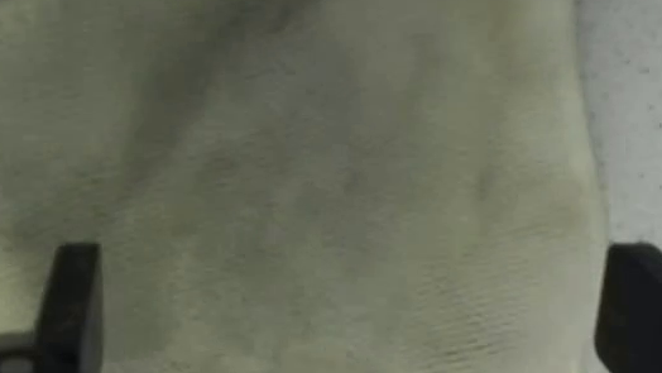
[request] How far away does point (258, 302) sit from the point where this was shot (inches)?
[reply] Around 9.1 in.
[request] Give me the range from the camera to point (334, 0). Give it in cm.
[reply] Around 21.7 cm.
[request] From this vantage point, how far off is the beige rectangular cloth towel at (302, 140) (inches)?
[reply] Around 8.8 in.
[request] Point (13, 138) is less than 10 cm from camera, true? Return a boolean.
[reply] False
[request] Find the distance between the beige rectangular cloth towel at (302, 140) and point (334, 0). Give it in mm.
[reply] Around 34 mm.
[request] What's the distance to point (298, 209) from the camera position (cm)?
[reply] Around 22.9 cm.
